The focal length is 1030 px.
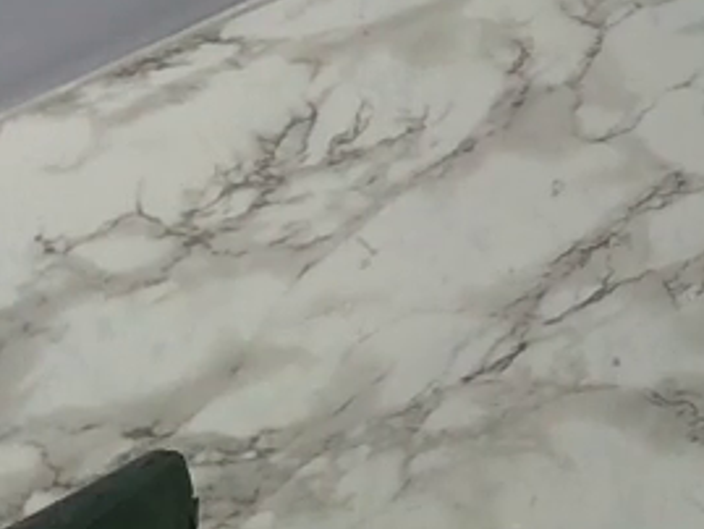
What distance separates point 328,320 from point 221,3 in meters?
0.196

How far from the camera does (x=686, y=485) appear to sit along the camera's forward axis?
36.4cm

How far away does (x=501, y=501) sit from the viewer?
0.388 metres

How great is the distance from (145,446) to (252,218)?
0.112m

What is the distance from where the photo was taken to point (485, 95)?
47.3cm

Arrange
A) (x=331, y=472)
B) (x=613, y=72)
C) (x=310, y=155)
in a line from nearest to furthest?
(x=331, y=472) < (x=613, y=72) < (x=310, y=155)

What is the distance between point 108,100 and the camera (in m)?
0.553

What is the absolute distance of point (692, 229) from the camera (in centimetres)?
40.8

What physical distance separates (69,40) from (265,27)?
10.1 centimetres

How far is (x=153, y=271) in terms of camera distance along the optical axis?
49.5 cm

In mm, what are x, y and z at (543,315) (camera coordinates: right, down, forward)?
(78, 21, 415)

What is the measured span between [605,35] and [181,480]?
0.370 metres

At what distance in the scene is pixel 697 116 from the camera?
430mm

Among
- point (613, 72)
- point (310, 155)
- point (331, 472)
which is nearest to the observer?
point (331, 472)

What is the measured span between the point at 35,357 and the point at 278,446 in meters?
0.134

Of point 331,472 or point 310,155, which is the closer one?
point 331,472

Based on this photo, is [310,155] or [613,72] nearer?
[613,72]

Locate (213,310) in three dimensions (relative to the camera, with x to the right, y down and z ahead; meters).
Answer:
(-0.060, 0.021, 0.474)

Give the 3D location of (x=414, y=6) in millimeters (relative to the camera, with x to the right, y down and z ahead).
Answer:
(32, -125, 510)

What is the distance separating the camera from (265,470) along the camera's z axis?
430mm

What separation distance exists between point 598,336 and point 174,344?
0.619 ft

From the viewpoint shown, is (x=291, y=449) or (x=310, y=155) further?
(x=310, y=155)

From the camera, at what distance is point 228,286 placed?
1.562 feet
